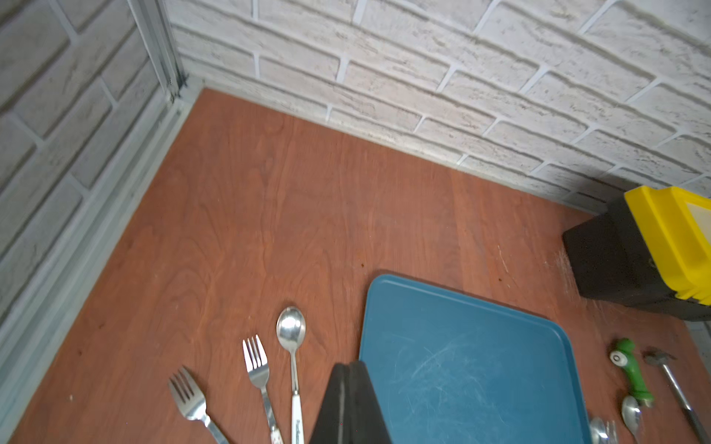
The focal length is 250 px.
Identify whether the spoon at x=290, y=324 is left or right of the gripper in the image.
left
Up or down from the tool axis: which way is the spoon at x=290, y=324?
down
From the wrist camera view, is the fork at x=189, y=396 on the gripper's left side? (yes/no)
Yes
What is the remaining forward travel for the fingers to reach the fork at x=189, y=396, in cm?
9.7
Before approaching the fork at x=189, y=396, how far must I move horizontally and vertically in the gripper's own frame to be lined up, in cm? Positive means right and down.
[-17.4, 18.6]
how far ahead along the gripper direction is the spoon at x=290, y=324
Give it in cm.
16.4
